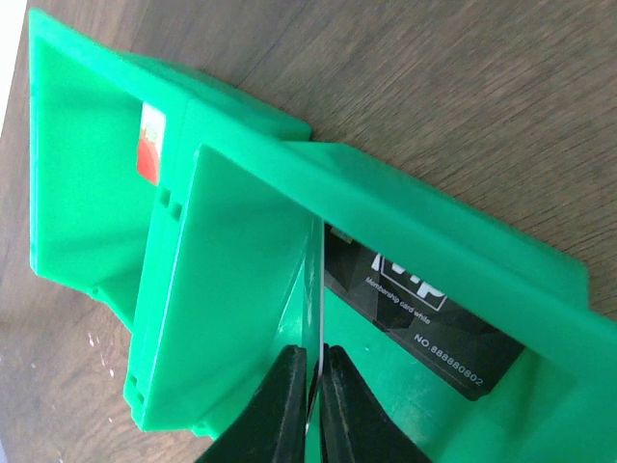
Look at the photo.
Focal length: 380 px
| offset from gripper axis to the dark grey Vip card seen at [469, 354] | 56 millimeters to the right / 24 millimeters down |
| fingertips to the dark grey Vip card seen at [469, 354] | 68 millimeters |
